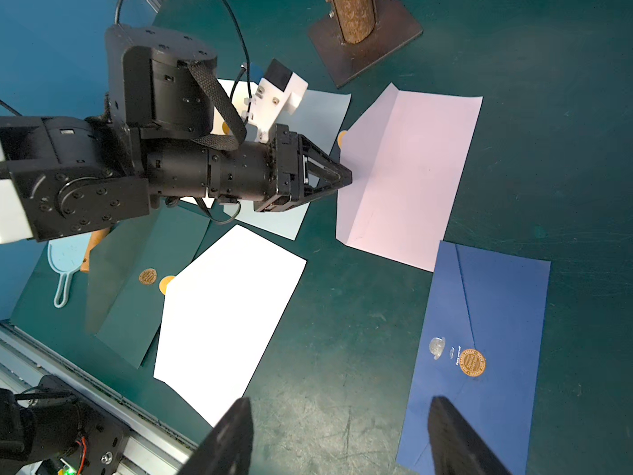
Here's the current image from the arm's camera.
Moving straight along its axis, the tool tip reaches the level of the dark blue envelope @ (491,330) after 183 millimeters.
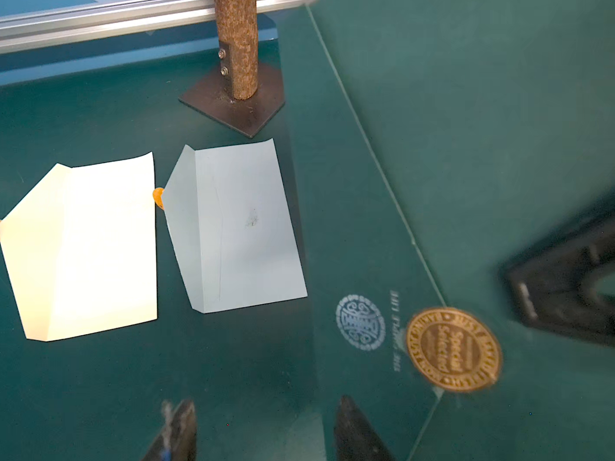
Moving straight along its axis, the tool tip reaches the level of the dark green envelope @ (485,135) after 25 millimeters.
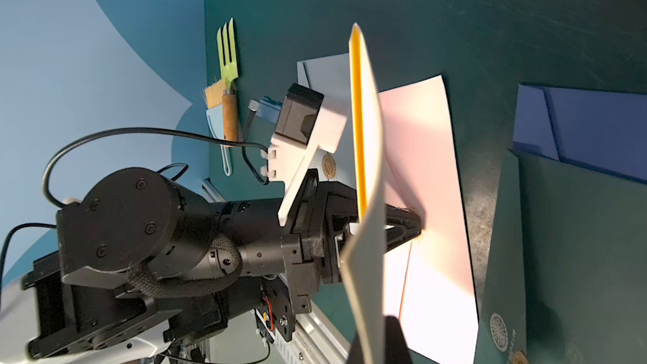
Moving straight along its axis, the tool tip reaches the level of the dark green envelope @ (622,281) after 73 millimeters.
